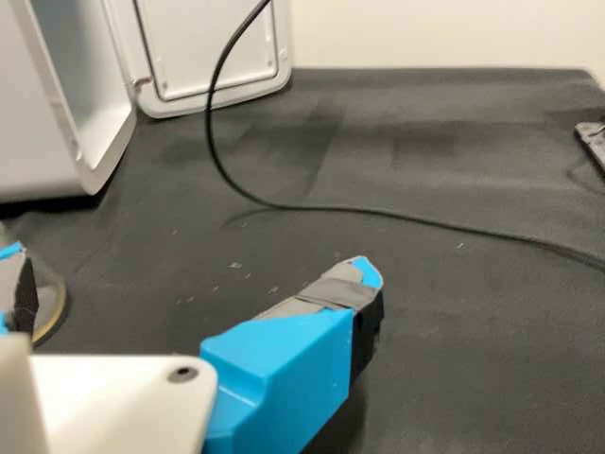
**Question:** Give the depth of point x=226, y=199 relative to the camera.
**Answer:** 43.3 cm

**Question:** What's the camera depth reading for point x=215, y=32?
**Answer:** 63.6 cm

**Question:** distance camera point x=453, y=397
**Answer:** 23.3 cm

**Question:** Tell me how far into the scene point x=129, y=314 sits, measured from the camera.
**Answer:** 30.1 cm

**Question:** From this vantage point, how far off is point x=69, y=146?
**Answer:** 38.7 cm

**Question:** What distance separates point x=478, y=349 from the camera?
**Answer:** 26.0 cm

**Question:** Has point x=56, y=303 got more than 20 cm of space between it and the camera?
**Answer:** yes

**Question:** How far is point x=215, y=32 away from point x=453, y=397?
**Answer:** 59.7 cm

